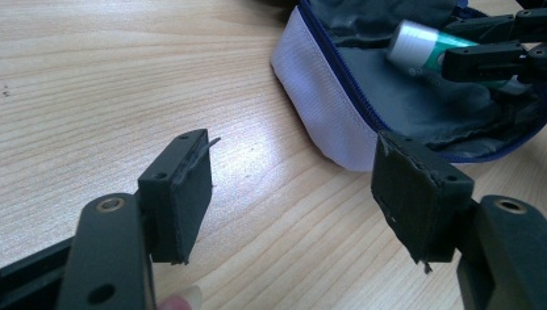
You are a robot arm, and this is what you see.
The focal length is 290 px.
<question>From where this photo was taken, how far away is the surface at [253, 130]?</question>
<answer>Close to 15.8 cm.</answer>
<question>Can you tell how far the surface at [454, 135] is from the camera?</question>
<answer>I'd say 20.1 cm.</answer>
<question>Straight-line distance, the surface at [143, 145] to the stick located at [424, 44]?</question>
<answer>Around 19.8 cm.</answer>
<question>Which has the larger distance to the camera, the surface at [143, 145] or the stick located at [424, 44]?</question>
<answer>It's the stick located at [424, 44].</answer>
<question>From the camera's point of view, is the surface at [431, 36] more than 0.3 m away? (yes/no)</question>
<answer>no</answer>
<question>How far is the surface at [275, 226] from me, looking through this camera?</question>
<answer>13.9 cm.</answer>
